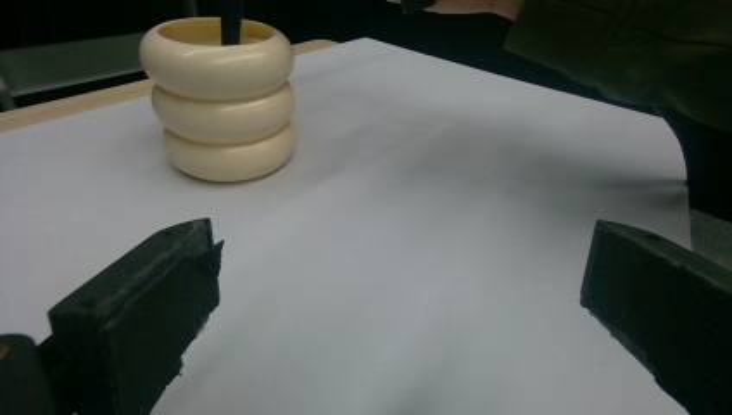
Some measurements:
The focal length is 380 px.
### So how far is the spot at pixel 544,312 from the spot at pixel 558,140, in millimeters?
approximately 253mm

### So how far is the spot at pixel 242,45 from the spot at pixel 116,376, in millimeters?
approximately 232mm

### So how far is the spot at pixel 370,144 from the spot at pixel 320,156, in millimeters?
approximately 54mm

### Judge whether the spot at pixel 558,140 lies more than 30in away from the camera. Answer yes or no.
no

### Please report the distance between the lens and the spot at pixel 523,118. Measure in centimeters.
approximately 45cm

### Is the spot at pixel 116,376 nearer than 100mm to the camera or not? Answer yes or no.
yes

